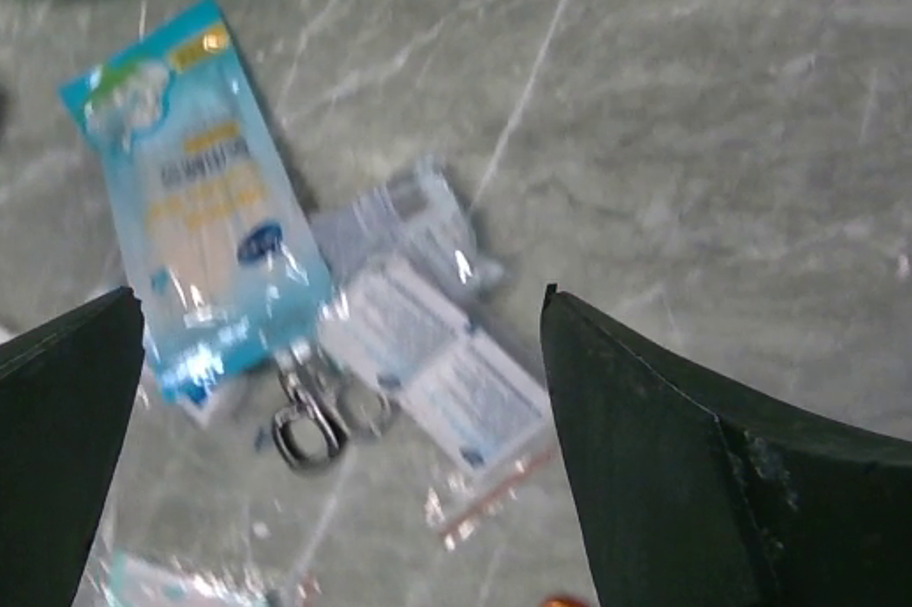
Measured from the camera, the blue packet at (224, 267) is 0.310 metres away.
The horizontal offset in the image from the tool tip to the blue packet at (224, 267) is 0.059 metres to the left.
